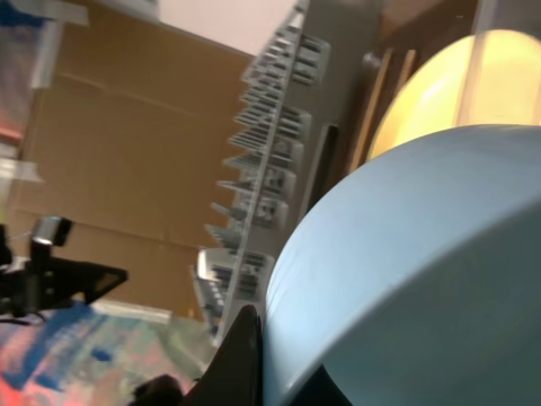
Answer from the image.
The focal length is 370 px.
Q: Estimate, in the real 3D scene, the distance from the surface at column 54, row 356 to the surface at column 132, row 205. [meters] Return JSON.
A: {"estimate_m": 0.481}
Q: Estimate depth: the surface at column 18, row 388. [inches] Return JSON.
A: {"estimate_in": 39.5}
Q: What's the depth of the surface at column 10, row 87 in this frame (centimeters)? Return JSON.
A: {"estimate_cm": 95.6}
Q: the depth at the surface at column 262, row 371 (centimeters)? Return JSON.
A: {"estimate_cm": 6.6}
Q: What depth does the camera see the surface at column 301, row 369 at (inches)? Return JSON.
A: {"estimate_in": 2.4}
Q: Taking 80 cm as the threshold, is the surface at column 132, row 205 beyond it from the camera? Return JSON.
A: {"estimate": true}
